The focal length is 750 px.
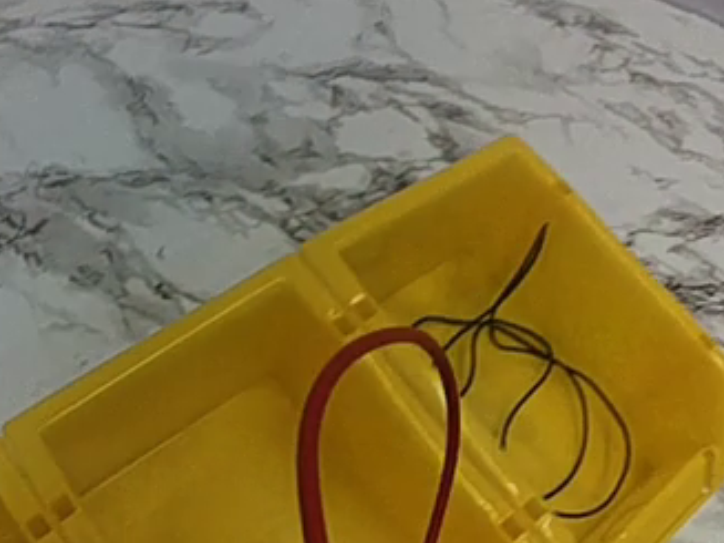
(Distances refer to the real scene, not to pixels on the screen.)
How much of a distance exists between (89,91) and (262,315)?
0.682 feet

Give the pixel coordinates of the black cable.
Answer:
(552, 364)

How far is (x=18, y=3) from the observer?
42.8 cm

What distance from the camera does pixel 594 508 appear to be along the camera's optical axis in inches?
12.08

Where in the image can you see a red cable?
[308, 484]

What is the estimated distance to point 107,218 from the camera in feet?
1.160

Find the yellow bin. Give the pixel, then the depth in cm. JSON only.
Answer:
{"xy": [145, 362], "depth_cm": 23.9}

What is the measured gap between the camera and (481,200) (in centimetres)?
32.8

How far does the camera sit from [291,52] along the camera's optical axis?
438 millimetres

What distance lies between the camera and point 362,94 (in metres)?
0.428

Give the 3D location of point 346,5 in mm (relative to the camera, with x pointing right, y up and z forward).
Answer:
(-9, 175, 471)

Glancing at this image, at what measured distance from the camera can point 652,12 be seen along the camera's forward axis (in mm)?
549

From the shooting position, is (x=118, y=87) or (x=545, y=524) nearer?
(x=545, y=524)

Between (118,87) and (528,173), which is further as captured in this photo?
(118,87)

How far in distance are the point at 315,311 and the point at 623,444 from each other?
17.4 cm

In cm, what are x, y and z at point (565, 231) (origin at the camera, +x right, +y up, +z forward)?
(8.7, 1.8, 31.5)

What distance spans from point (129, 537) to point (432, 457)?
0.128 meters

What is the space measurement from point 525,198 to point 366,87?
5.88 inches

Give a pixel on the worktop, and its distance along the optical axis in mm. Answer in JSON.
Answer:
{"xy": [189, 85], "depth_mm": 409}

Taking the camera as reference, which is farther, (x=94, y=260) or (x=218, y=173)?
(x=218, y=173)

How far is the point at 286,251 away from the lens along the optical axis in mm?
361
